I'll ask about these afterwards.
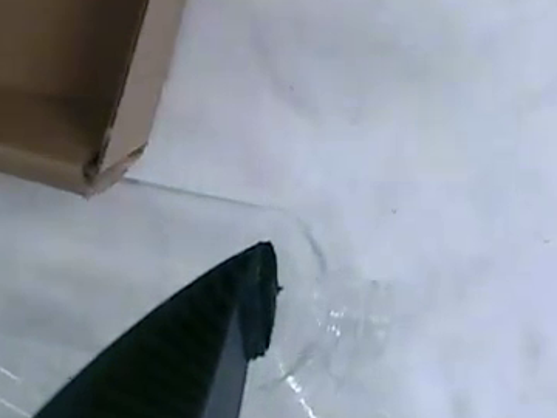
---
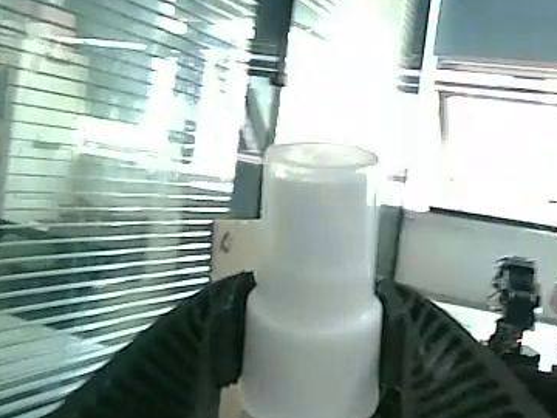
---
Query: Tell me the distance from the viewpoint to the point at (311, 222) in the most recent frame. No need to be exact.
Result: About 12 cm.
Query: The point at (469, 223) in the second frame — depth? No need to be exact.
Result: About 255 cm.
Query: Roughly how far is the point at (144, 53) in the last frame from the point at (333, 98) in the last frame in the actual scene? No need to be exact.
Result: About 64 cm.
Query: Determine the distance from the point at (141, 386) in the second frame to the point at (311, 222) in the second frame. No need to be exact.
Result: About 4 cm.
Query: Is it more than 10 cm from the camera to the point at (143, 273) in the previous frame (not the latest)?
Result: Yes.
